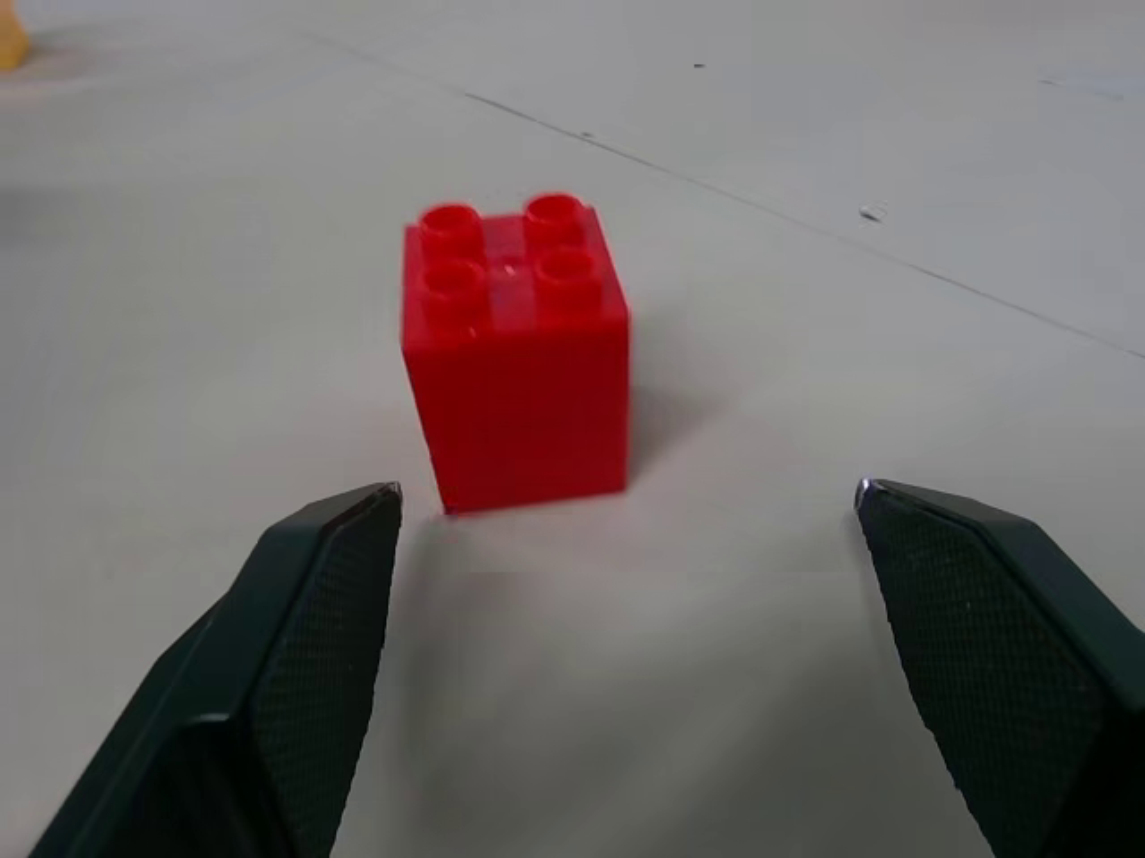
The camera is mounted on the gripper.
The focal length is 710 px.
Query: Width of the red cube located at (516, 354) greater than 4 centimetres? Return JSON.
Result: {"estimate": false}
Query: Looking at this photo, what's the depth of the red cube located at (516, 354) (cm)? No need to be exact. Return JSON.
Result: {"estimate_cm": 9}
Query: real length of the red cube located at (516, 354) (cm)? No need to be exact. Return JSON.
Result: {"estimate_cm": 5}
